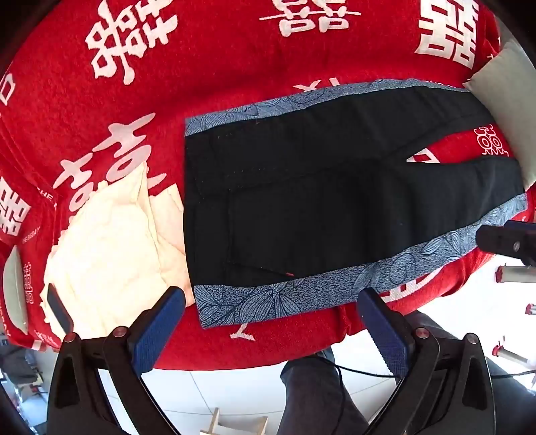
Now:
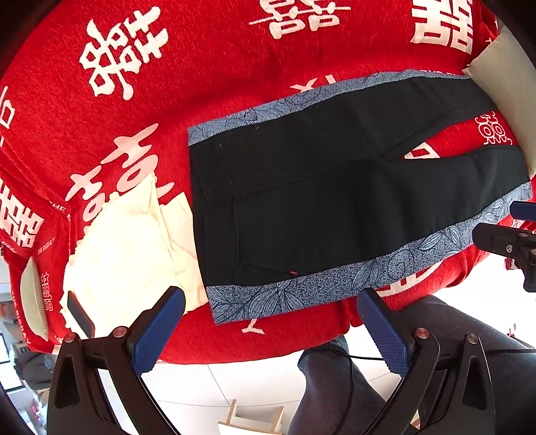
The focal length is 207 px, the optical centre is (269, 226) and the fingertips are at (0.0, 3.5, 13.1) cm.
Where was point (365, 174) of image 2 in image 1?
[370, 173]
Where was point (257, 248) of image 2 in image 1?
[251, 246]
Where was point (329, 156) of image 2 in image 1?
[331, 154]
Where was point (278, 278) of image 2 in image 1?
[273, 279]
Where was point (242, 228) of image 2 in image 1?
[236, 224]
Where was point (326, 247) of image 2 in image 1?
[326, 247]
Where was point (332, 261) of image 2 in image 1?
[333, 264]
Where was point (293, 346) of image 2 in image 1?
[285, 355]
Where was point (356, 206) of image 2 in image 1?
[359, 206]
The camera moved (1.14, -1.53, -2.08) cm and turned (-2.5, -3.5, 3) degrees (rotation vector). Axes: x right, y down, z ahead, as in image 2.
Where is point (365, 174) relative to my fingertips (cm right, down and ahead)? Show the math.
Match in image 1: (370, 173)
Lens distortion: noticeable, but triangulation still works here
With the camera's turn undone = (370, 173) rotated by (2.5, 3.5, -3) degrees = (384, 156)
Disparity in x = 384 - 365 = 19 px
Pixels from centre = 384 - 269 = 115 px
Depth = (focal length * move right - pixels from centre * move ahead) / disparity = (207 * 1.14 - 115 * (-2.08)) / 19 = (235.98 - (-239.2)) / 19 = 475.18 / 19 = 25.0 cm
Right of the camera: about 13.0 cm
Down from the camera: about -7.1 cm
Offset = (right, down, depth) - fingertips = (13.0, -7.1, 25.0) - (0.0, 3.5, 13.1) = (13.0, -10.6, 11.9) cm
Would the fingertips close on that exact spot? no
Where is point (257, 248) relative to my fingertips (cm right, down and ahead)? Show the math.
Match in image 1: (251, 246)
Lens distortion: small
With the camera's turn undone = (251, 246) rotated by (2.5, 3.5, -3) degrees = (265, 237)
Disparity in y = 237 - 248 = -11 px
Pixels from centre = 237 - 226 = 11 px
Depth = (focal length * move down - pixels from centre * move ahead) / disparity = (207 * (-1.53) - 11 * (-2.08)) / (-11) = (-316.71 - (-22.88)) / (-11) = -293.83 / (-11) = 26.7 cm
Right of the camera = (x - centre x) * depth / focal length = (257 - 269) * 26.7 / 207 = -1.5 cm
Down from the camera = (y - centre y) * depth / focal length = (248 - 226) * 26.7 / 207 = 2.8 cm
Offset = (right, down, depth) - fingertips = (-1.5, 2.8, 26.7) - (0.0, 3.5, 13.1) = (-1.5, -0.7, 13.6) cm
Would the fingertips close on that exact spot? no
